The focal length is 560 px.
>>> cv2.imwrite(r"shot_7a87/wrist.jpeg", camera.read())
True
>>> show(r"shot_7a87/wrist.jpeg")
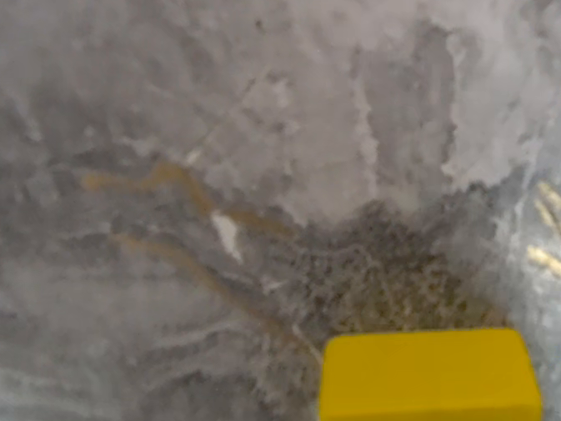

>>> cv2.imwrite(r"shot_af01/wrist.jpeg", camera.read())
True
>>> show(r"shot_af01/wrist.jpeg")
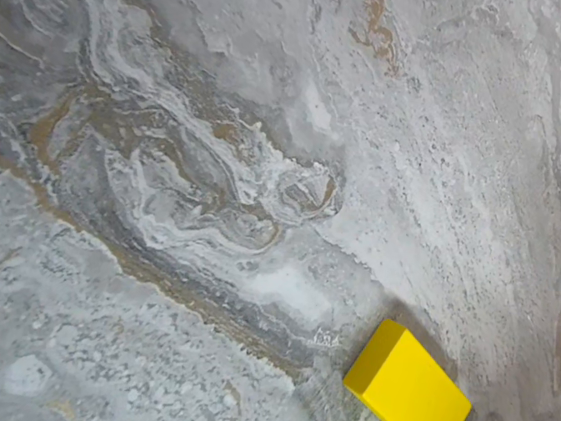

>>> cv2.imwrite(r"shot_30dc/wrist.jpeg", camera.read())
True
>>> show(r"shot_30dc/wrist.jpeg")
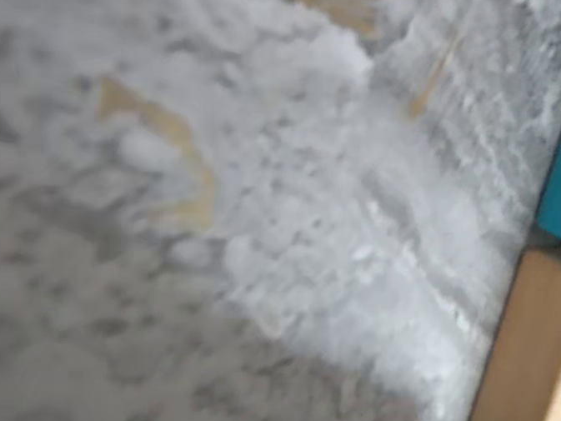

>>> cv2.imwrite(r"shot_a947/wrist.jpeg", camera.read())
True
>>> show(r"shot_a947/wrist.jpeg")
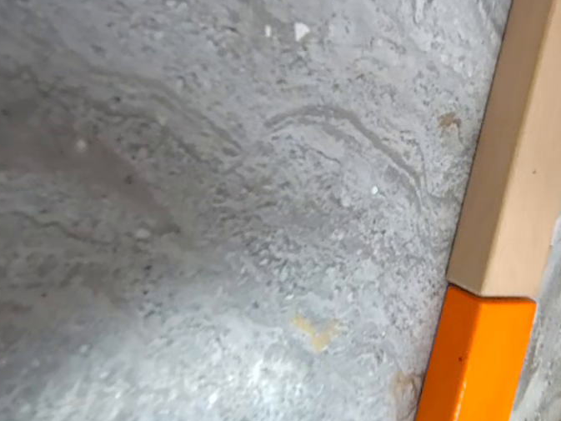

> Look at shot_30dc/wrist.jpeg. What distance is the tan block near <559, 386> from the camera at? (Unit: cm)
roughly 8.8 centimeters
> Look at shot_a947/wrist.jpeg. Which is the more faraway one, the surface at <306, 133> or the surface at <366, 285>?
the surface at <366, 285>
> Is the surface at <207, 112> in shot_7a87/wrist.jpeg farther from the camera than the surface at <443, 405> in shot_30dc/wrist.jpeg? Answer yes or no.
no
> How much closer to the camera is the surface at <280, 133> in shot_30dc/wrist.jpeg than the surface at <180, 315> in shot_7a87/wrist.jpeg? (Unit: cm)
2.6 centimeters
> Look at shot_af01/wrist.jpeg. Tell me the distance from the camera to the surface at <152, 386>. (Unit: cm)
roughly 19.6 centimeters
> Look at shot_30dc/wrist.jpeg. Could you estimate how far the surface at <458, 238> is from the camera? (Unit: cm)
roughly 8.5 centimeters
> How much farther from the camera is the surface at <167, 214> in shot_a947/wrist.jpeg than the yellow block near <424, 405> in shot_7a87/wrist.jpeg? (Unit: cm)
4.3 centimeters
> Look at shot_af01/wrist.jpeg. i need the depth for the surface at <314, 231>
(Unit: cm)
roughly 21.5 centimeters
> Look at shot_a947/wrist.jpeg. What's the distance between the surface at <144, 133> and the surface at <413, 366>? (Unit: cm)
roughly 9.9 centimeters
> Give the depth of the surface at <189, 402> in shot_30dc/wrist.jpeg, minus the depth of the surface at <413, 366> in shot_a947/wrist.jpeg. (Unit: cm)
-9.0 centimeters
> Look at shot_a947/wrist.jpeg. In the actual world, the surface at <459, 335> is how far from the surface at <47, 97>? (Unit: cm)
roughly 11.5 centimeters
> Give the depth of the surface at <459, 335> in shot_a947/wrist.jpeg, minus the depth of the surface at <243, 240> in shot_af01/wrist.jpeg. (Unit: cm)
-4.6 centimeters
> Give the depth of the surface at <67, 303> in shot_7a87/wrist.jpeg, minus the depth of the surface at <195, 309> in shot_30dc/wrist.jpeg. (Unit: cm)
2.4 centimeters
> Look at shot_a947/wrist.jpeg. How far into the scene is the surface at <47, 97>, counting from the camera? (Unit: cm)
roughly 10.1 centimeters
